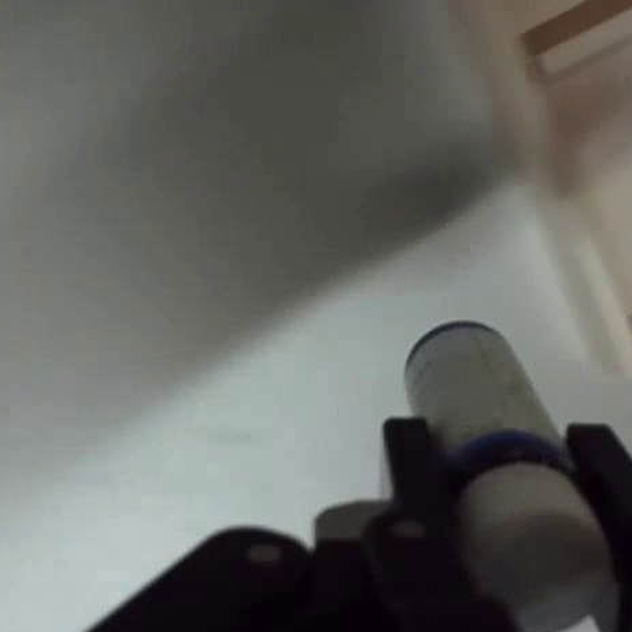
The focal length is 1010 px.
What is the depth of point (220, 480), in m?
0.305
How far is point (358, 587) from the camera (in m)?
0.123
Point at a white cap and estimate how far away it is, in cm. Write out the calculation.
Location: (527, 521)
Edges: (497, 468), (571, 625)
Apparent size = sqrt((571 - 497)^2 + (625 - 468)^2) = 174 px
True size: about 2.4 cm
Depth = focal length * true size / apparent size = 1010 * 2.4 / 174 = 13.9 cm
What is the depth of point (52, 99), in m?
0.280
